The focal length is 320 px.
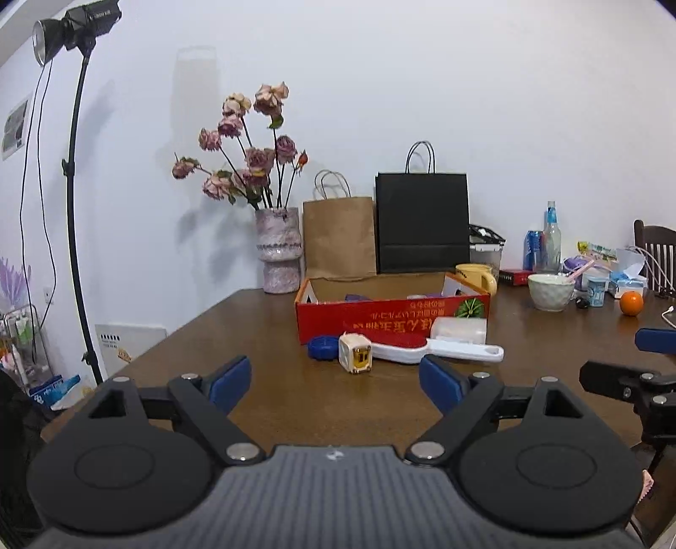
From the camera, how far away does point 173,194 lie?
0.963 meters

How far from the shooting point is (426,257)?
830 mm

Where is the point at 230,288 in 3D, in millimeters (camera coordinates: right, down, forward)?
(-352, 22, 1014)

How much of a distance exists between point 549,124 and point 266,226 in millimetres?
1017

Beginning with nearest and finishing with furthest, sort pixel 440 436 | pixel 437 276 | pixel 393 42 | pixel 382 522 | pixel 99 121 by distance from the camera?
pixel 382 522 → pixel 440 436 → pixel 437 276 → pixel 393 42 → pixel 99 121

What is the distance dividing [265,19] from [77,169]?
3.254 feet

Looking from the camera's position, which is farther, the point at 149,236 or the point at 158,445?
the point at 149,236

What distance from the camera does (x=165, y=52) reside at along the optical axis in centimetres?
85.3

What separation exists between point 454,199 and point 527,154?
0.379 metres

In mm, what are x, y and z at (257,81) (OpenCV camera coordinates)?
(-262, -664, 871)

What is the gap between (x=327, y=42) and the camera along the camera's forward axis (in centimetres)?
82.8

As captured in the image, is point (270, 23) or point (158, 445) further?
point (270, 23)

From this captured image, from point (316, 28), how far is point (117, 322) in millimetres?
1360

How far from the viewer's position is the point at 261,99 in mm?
586

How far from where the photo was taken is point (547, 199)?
0.873 m

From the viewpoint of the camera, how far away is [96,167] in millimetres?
957

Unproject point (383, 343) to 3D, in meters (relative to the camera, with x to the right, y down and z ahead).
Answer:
(0.065, 0.086, 0.429)

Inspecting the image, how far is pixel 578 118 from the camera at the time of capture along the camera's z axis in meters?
0.793

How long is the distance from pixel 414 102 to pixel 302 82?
0.361 m

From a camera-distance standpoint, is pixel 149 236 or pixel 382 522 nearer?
pixel 382 522

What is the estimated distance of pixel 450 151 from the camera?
877 mm

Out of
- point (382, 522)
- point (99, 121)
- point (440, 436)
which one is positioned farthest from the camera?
point (99, 121)

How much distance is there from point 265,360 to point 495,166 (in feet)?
2.919
